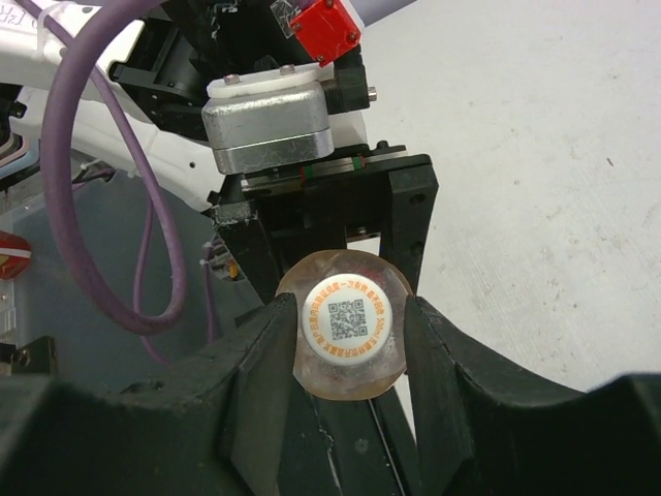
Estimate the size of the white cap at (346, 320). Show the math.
True span ≈ 2.9 cm
Edge pixels: (346, 274), (346, 365)
Apparent span = 365 − 274 = 91 px
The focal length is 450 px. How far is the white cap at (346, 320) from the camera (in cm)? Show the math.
Distance = focal length × true span ÷ apparent span = 450 × 2.9 ÷ 91 = 14.3 cm
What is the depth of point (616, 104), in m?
0.561
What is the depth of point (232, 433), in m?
0.075
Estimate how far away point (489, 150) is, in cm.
58.9
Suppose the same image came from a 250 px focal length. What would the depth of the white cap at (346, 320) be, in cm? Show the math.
Distance = focal length × true span ÷ apparent span = 250 × 2.9 ÷ 91 = 8.0 cm
